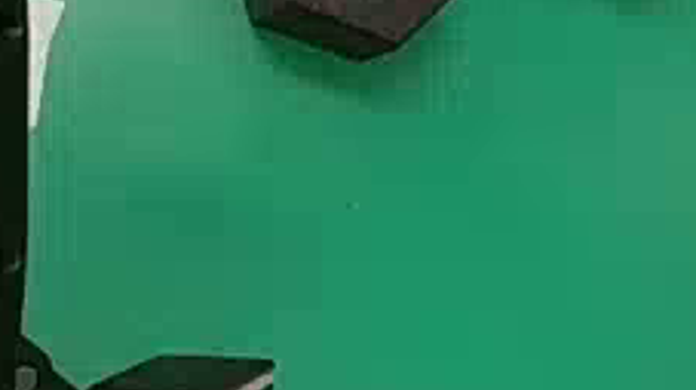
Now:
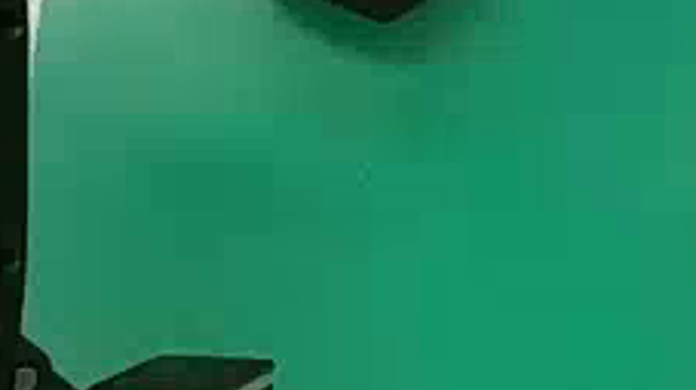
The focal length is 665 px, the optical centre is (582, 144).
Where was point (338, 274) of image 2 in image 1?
[316, 289]
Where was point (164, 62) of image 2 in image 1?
[159, 101]
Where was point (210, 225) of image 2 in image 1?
[201, 248]
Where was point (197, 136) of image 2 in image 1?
[190, 168]
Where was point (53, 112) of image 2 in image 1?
[59, 148]
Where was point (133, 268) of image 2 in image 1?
[132, 288]
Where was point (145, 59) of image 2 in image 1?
[143, 99]
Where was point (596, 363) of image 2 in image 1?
[543, 363]
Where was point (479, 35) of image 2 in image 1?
[441, 71]
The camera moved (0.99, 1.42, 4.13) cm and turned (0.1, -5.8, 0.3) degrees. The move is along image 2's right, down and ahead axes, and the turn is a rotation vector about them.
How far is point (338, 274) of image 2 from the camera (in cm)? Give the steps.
Match in image 1: (316, 289)
Lens distortion: small
Corrected for the turn = (316, 289) rotated by (-0.1, 5.8, -0.3) degrees = (392, 286)
Shift in x = 392 - 338 = 54 px
Pixels from centre = 392 - 582 = -190 px
Depth = (focal length · move right - pixels from centre · move ahead) / shift = (665 · 0.99 - (-190) · 4.13) / 54 = (658.35 - (-784.7)) / 54 = 1443.05 / 54 = 26.7 cm
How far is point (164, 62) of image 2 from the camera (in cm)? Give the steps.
Match in image 1: (159, 101)
Lens distortion: small
Corrected for the turn = (159, 101) rotated by (-0.1, 5.8, -0.3) degrees = (248, 106)
Shift in x = 248 - 164 = 84 px
Pixels from centre = 248 - 582 = -334 px
Depth = (focal length · move right - pixels from centre · move ahead) / shift = (665 · 0.99 - (-334) · 4.13) / 84 = (658.35 - (-1379.42)) / 84 = 2037.77 / 84 = 24.3 cm
